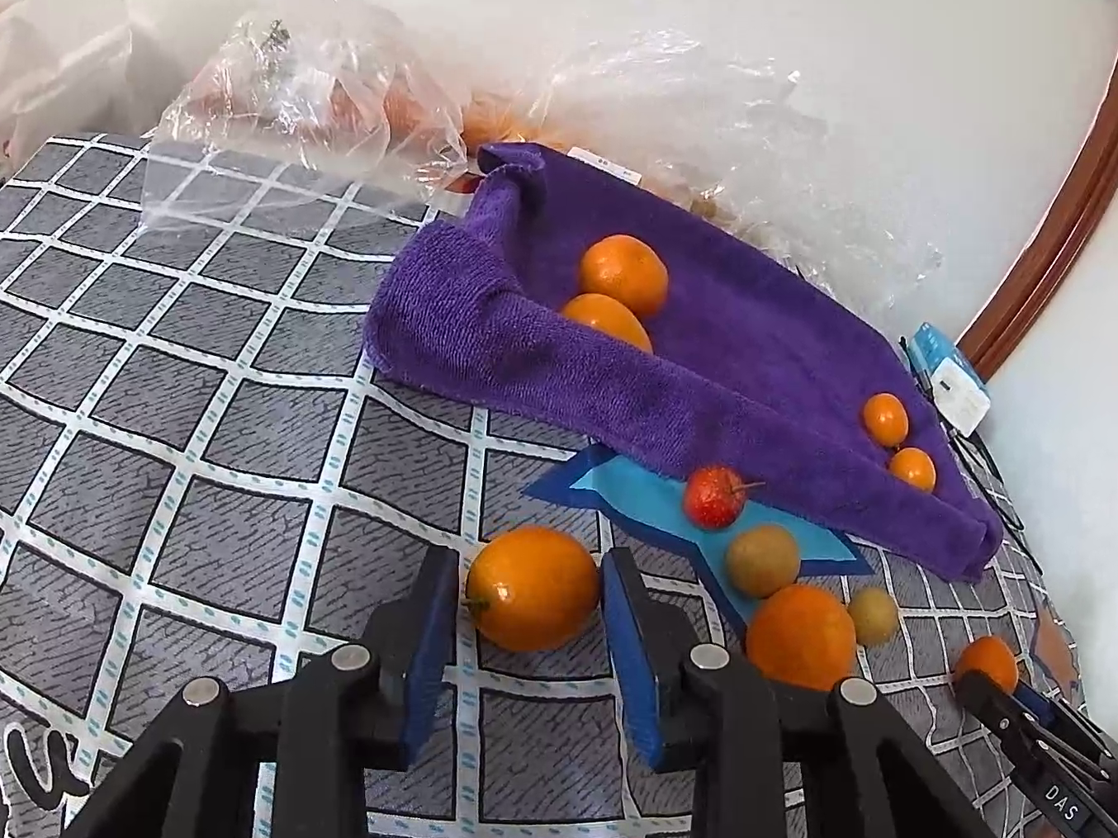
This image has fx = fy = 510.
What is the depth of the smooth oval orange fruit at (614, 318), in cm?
19.3
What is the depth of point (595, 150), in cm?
34.5
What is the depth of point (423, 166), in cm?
22.0
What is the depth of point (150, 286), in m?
0.148
